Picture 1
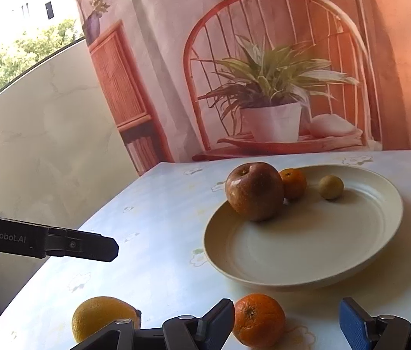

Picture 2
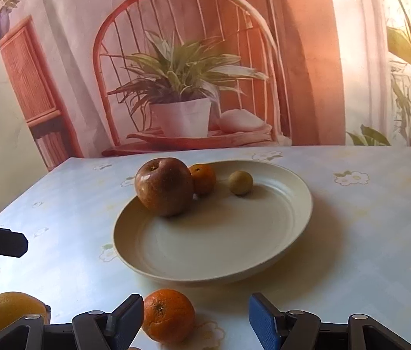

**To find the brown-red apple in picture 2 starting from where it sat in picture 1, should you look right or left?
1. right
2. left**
2

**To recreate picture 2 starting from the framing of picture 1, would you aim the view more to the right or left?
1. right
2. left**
1

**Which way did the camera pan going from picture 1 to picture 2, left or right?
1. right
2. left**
1

